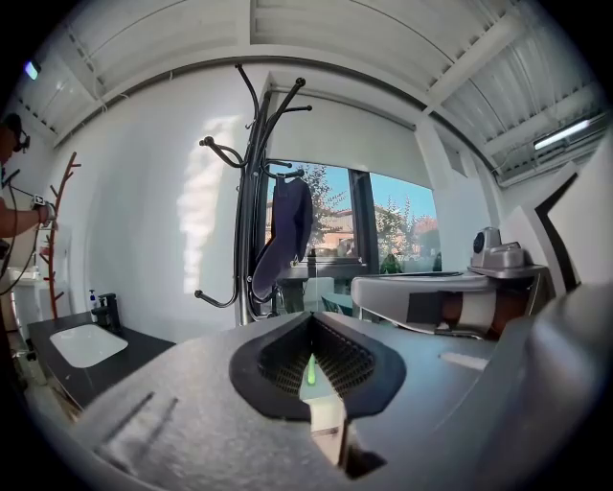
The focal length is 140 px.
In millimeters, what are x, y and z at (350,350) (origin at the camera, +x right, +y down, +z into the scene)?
(23, 59, 67)

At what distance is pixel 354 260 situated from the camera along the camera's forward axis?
902mm

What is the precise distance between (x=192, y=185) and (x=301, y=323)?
748 mm

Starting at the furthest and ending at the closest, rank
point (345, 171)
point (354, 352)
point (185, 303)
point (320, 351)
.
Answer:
point (345, 171)
point (185, 303)
point (320, 351)
point (354, 352)

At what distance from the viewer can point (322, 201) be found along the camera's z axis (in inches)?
35.82

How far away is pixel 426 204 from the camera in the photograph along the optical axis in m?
1.05

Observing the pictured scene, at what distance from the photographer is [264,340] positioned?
0.216 feet

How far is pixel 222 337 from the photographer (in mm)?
66

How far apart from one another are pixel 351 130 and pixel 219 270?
130.2cm

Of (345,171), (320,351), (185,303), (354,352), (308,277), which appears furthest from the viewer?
(345,171)

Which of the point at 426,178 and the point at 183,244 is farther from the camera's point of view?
the point at 426,178

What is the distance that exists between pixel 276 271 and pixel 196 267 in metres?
0.45

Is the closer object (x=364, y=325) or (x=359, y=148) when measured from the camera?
(x=364, y=325)

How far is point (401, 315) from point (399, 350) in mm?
27

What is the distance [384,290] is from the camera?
0.282ft

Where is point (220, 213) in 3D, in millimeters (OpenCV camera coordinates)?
(-364, -129, 544)

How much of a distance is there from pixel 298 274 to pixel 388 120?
1693mm

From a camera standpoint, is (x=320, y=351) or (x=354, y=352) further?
(x=320, y=351)

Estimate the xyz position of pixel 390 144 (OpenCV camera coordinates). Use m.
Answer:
(0.727, -0.880, 1.022)

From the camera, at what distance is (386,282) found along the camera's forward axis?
86 mm

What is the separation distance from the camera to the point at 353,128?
0.96 m

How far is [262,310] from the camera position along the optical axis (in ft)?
0.91
